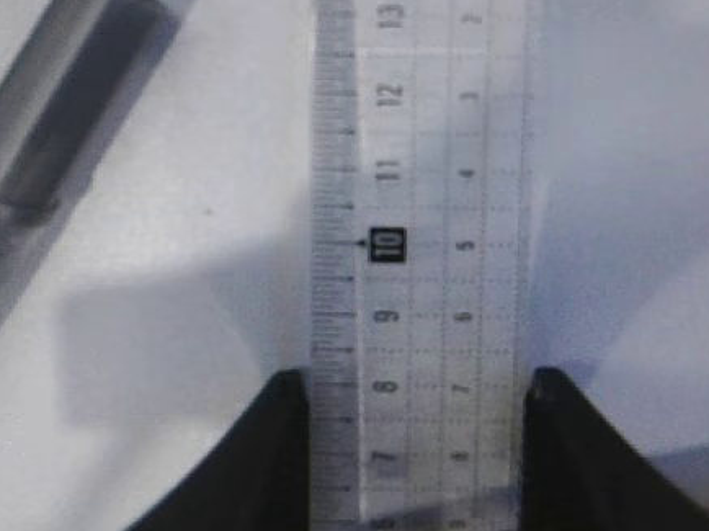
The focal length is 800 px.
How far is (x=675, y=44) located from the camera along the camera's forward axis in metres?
0.106

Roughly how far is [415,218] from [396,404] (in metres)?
0.028

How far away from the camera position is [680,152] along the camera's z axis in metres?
0.110

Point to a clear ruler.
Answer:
(417, 191)

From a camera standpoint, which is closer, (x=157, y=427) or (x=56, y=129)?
(x=56, y=129)

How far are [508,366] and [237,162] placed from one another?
0.049 meters

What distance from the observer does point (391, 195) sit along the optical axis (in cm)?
11.1

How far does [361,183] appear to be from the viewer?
0.363 ft

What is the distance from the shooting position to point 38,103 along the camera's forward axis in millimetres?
100

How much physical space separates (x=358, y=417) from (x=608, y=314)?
40mm

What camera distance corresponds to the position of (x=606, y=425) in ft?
0.319

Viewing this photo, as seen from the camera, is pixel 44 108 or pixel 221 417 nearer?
pixel 44 108

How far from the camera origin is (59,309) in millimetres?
121

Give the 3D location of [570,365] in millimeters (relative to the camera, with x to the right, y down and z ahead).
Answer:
(33, 15, 120)

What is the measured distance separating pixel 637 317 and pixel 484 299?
0.079ft

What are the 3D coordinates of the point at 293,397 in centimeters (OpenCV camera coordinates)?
(-0.8, 1.8, 10.9)

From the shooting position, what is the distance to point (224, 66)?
4.30 inches
